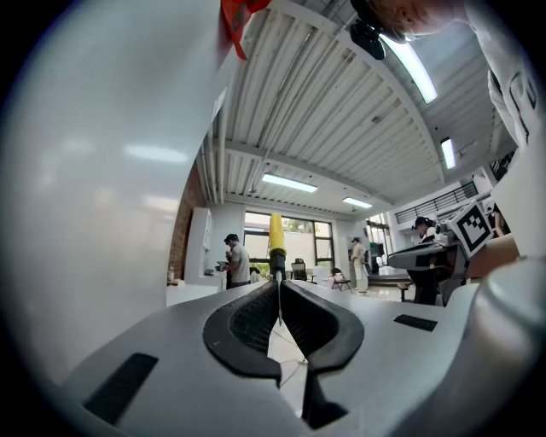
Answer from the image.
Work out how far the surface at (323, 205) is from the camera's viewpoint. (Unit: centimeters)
432.3 centimeters.
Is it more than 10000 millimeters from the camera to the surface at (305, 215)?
No.
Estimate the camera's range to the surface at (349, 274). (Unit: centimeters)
390.5 centimeters.
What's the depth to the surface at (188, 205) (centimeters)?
184.9 centimeters.
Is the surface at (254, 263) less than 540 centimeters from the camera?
Yes.
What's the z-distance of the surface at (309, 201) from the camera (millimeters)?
4106 millimeters.
